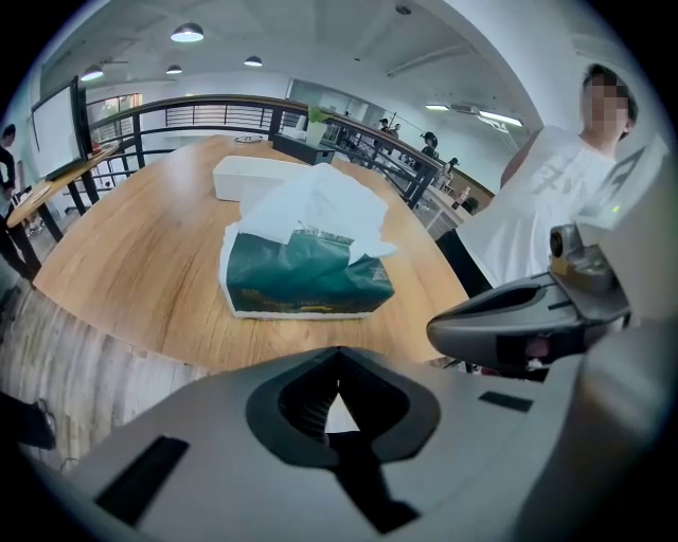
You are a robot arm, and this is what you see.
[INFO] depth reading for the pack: 5.0 in
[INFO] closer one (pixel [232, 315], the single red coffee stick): not in view
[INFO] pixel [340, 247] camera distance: 5.1 in
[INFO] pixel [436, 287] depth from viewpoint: 12.7 in
